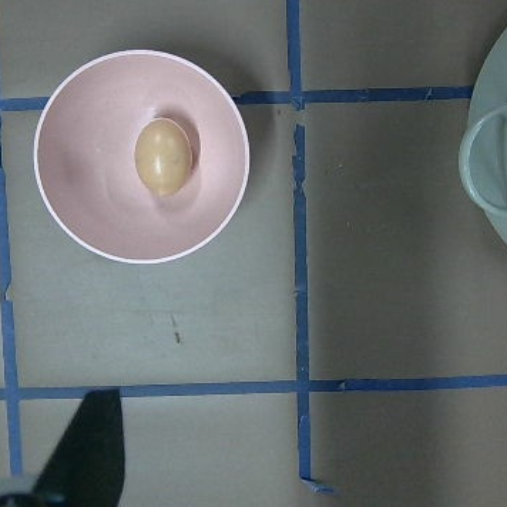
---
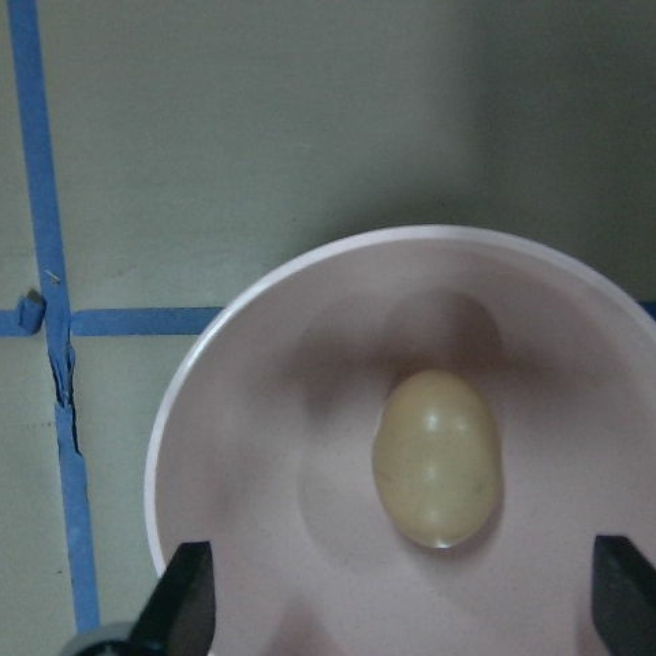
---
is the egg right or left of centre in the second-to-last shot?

left

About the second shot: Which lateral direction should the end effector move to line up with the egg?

right

